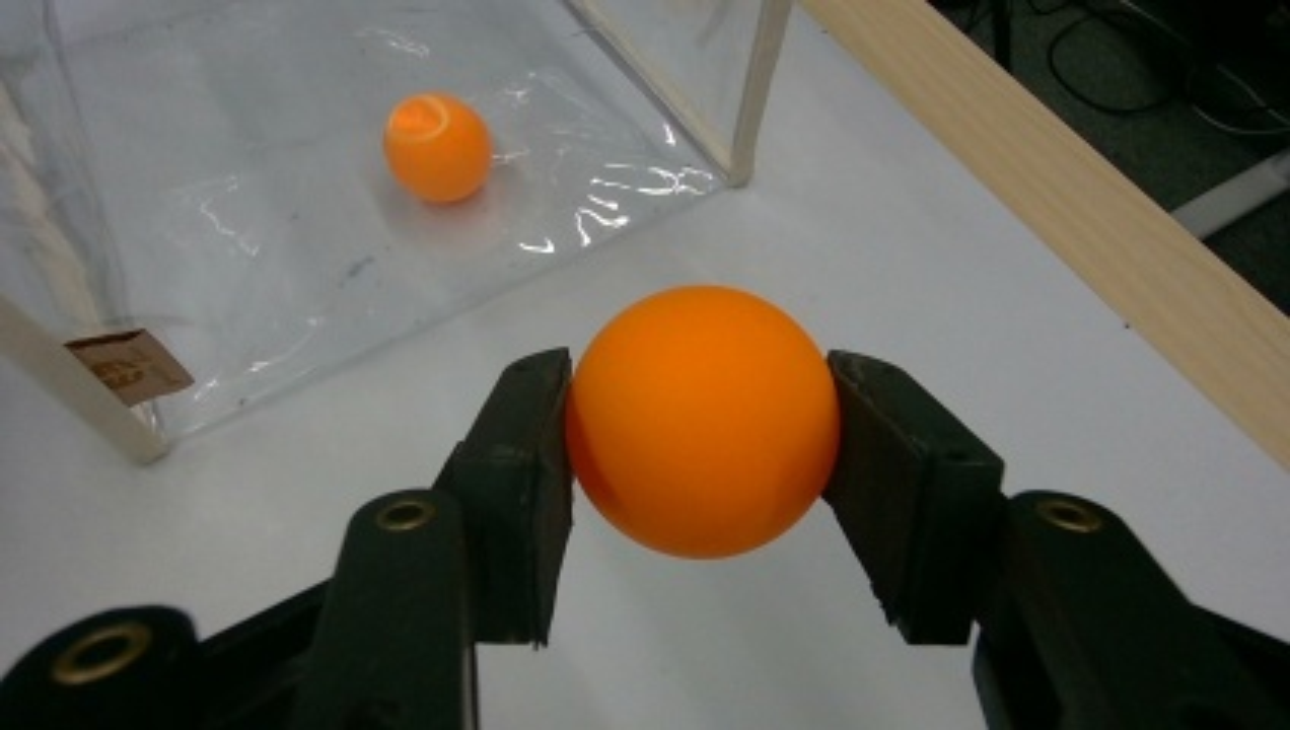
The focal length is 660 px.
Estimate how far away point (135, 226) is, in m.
0.251
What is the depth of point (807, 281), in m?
0.267
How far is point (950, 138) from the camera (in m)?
0.340
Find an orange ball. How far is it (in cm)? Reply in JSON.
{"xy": [701, 409], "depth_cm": 7.3}
